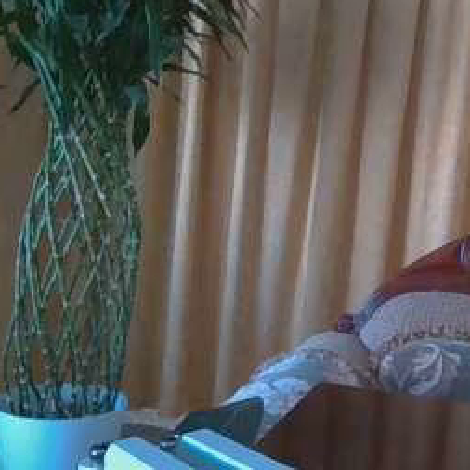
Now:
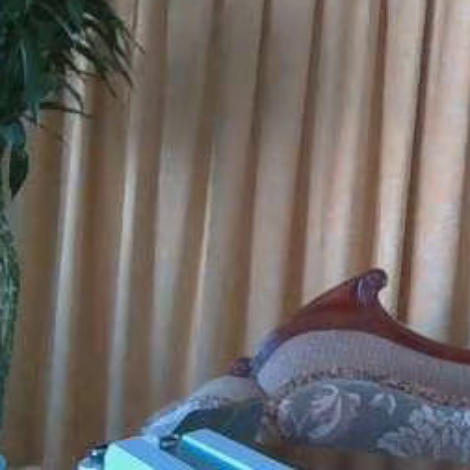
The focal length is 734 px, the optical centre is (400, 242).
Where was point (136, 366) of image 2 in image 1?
[245, 319]
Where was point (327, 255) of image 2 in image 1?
[431, 218]
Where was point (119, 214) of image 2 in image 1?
[232, 173]
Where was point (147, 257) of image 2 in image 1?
[257, 215]
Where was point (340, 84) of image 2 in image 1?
[448, 46]
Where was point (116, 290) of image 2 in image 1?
[227, 246]
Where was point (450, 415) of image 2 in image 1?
out of view
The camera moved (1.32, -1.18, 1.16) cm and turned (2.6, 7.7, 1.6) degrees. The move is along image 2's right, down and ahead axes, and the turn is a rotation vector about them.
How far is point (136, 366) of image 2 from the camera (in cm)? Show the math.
Same point in image 1: (245, 319)
Lens distortion: small
Without the rotation = (245, 319) rotated by (-2.6, -7.7, -1.6) degrees = (140, 362)
Shift in x = 140 - 136 = 4 px, too small to triangulate
Depth ≈ 241.9 cm
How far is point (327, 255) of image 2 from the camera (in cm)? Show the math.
Same point in image 1: (431, 218)
Lens distortion: small
Without the rotation = (431, 218) rotated by (-2.6, -7.7, -1.6) degrees = (332, 252)
Shift in x = 332 - 327 = 5 px, too small to triangulate
Depth ≈ 242.2 cm
